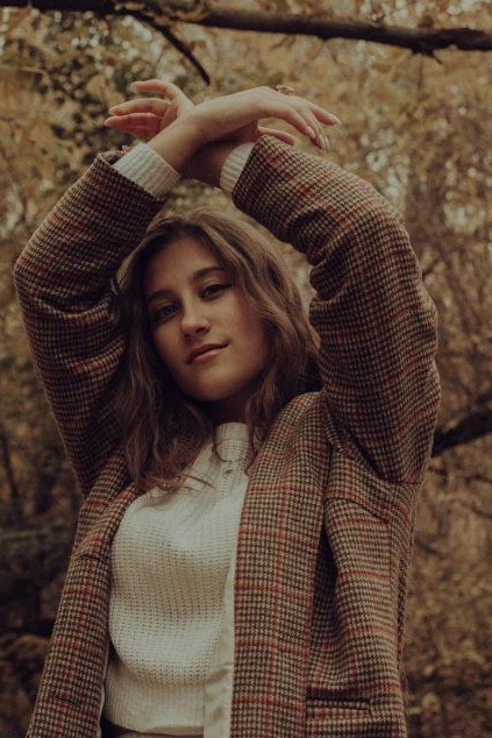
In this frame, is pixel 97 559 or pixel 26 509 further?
pixel 26 509

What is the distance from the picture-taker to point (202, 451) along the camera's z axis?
1.71m

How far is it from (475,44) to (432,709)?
2943 millimetres

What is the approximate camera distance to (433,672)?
4.52 m

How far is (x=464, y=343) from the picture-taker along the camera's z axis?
4542 millimetres

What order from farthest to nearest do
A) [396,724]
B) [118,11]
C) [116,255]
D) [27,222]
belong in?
[27,222] → [118,11] → [116,255] → [396,724]

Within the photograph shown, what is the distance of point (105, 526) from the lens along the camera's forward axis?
155 cm

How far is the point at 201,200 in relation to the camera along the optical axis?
14.2 ft

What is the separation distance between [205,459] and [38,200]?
9.10 feet

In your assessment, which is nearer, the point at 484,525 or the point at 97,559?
the point at 97,559

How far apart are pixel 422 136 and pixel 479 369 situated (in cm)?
106

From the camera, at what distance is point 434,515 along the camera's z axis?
5052mm

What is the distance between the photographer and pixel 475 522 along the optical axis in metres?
5.26

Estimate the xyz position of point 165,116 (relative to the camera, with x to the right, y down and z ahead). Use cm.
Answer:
(-14, -43, 175)

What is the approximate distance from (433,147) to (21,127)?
6.77 ft

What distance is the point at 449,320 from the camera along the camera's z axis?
4659 mm

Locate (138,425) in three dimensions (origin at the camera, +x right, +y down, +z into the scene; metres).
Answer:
(-0.18, 0.09, 1.70)

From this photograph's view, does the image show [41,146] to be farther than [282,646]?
Yes

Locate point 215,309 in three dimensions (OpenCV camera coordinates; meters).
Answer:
(-0.05, -0.10, 1.69)

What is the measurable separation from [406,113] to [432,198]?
1.58 m

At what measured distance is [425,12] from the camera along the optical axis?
2640 millimetres

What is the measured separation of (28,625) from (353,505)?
11.1 ft

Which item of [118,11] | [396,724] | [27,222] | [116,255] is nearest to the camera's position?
[396,724]
